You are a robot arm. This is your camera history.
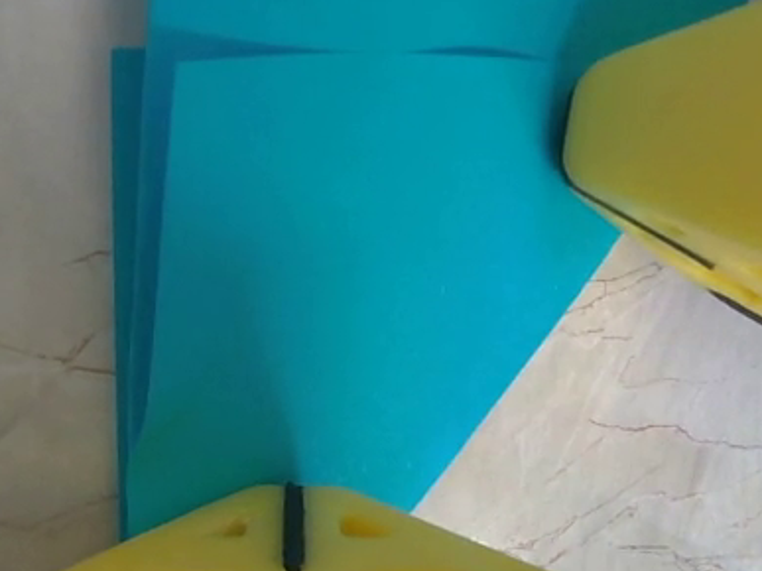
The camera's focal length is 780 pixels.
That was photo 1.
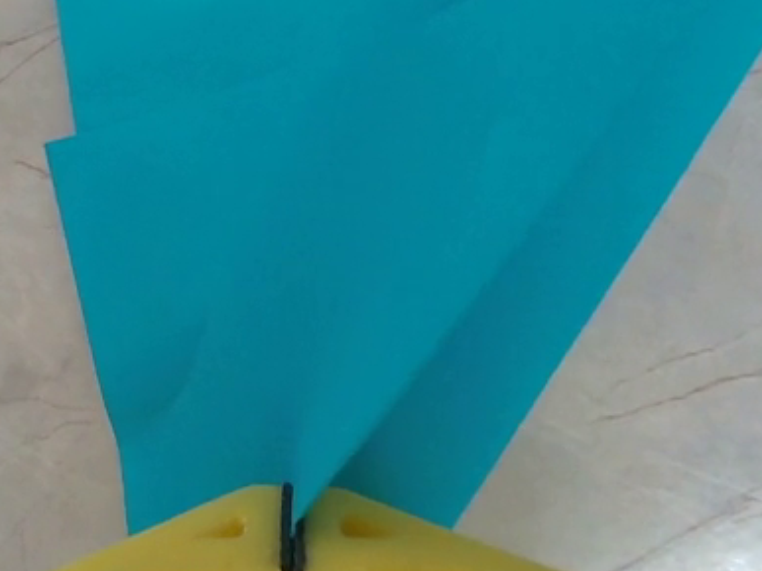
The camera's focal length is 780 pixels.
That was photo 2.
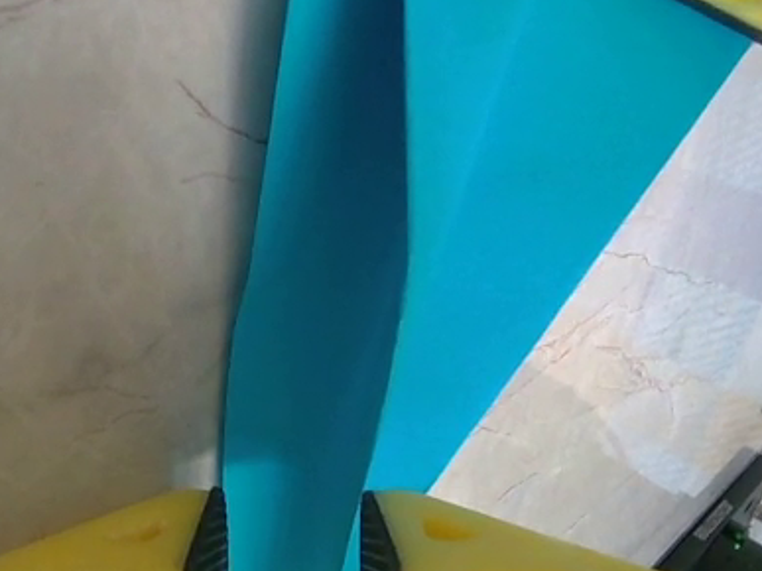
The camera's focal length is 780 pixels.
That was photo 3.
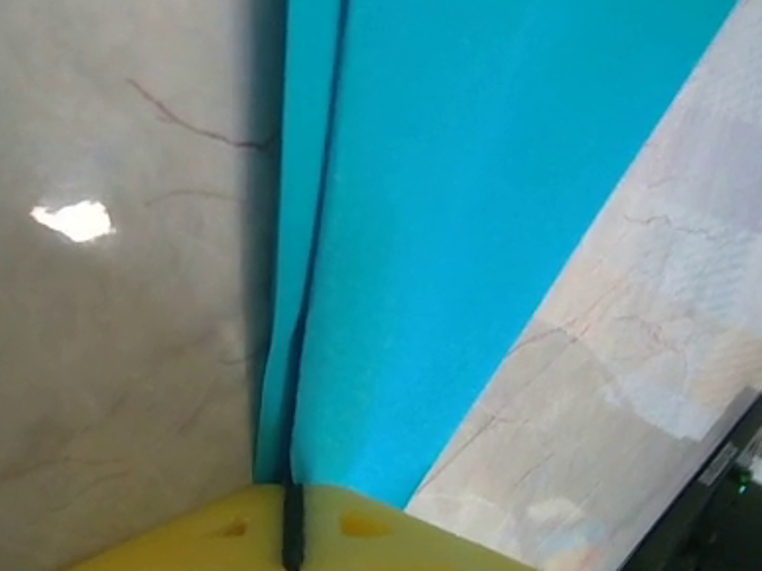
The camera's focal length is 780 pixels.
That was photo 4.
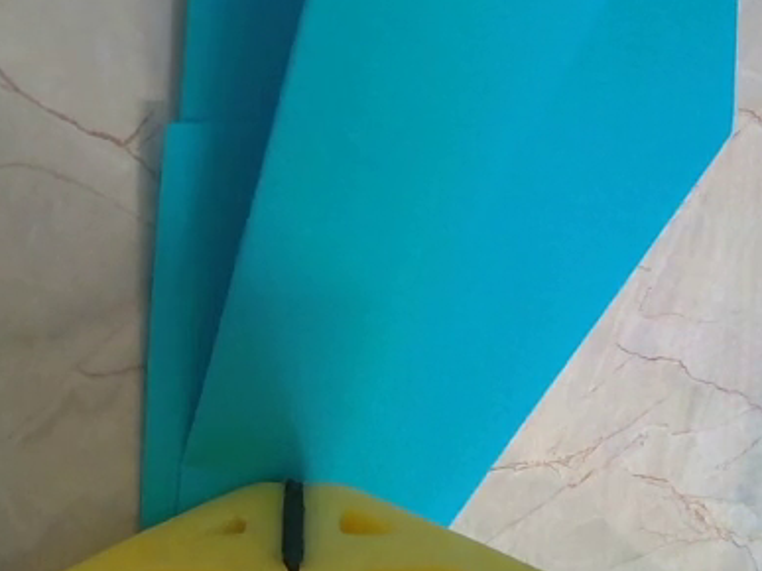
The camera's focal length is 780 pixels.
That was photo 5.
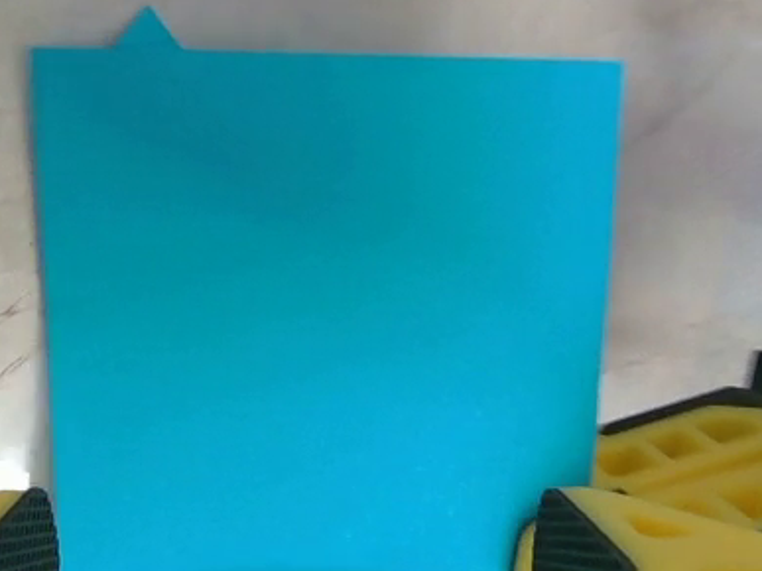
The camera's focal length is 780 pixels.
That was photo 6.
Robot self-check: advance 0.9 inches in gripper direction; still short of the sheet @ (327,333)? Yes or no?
yes
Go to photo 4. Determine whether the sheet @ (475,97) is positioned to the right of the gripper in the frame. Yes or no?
yes
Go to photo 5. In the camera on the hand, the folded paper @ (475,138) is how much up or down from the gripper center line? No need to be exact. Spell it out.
up by two inches
